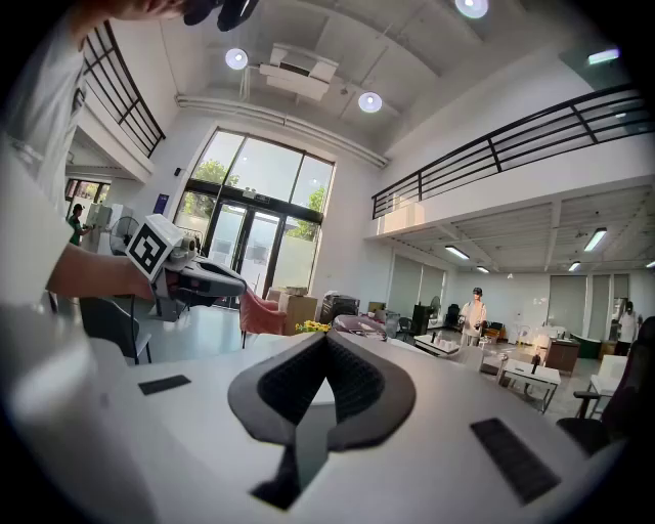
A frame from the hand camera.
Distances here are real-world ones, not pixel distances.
[INFO] range point (427, 135) to point (393, 128): 1.28 m
[INFO] camera depth of point (291, 147): 3.70 m
[INFO] distance from camera to point (324, 254): 3.67 m
[INFO] point (393, 128) z distance from camera: 3.49 m
[INFO] depth of point (252, 256): 3.30 m
[INFO] lens-to-point (445, 187) distance: 2.23 m
[INFO] point (427, 135) z-depth: 2.66 m
